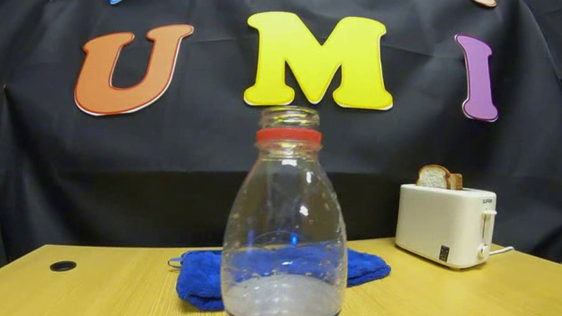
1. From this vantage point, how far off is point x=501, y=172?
23.9 inches.
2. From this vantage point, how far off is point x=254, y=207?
4.5 inches.
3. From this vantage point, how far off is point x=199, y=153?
21.5 inches.
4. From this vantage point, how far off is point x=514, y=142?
24.1 inches.
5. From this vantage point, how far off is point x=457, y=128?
24.7 inches.
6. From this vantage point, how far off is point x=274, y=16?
24.0 inches.
